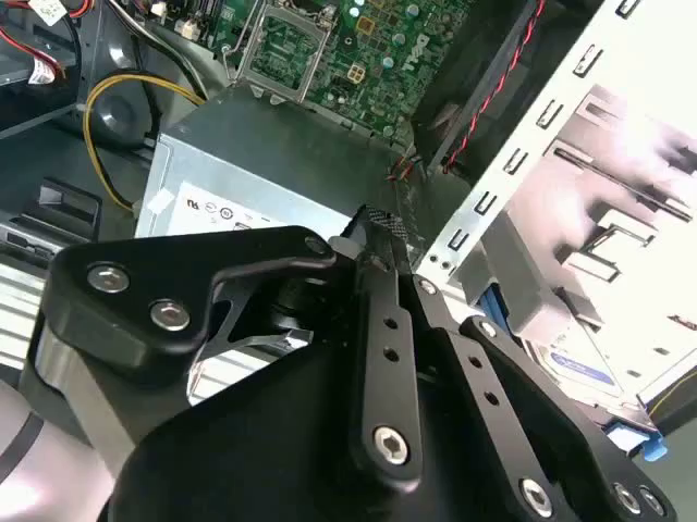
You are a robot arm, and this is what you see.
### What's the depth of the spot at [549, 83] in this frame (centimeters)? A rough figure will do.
16 centimeters

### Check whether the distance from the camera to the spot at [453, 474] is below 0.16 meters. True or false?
true

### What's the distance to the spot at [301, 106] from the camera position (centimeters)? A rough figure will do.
32 centimeters

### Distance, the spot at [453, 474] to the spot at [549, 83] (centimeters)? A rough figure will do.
15 centimeters

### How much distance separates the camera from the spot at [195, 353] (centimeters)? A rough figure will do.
7 centimeters

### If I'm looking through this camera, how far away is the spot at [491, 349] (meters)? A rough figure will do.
0.11 meters

